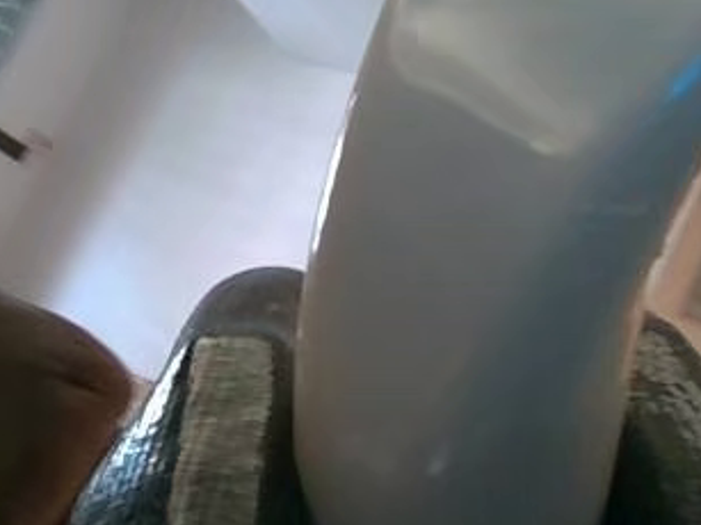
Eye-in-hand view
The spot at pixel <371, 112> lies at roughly 0.062 m from the camera.
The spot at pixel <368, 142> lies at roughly 0.061 m from the camera.
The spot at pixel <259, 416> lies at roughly 0.063 m from the camera.
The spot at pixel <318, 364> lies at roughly 0.059 m from the camera.
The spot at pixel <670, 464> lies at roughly 0.058 m from the camera.
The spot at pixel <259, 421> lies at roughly 0.063 m from the camera.
